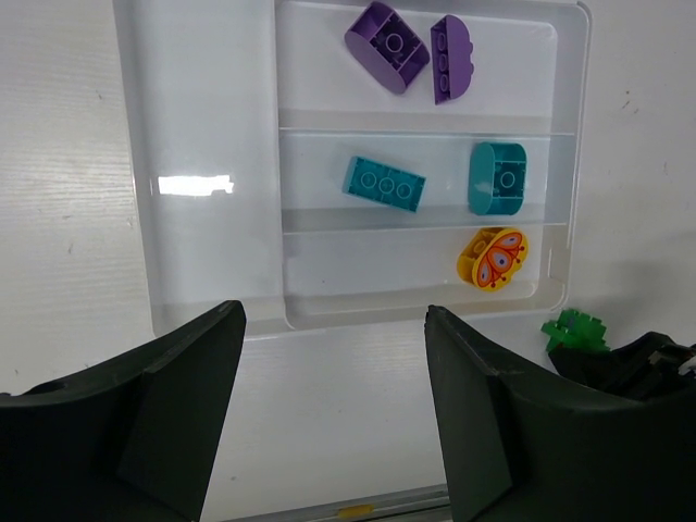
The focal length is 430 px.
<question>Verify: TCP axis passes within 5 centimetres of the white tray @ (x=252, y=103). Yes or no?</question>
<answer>No</answer>
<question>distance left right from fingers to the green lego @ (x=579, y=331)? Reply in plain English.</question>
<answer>I need to move sideways to line up with the green lego @ (x=579, y=331), and the move is 23.7 centimetres right.</answer>
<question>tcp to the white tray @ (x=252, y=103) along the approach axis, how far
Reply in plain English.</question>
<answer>The approach-axis offset between the TCP and the white tray @ (x=252, y=103) is 23.4 centimetres.</answer>
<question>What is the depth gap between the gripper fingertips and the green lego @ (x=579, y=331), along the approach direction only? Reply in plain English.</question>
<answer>The gripper's remaining advance to be level with the green lego @ (x=579, y=331) is 14.0 centimetres.</answer>
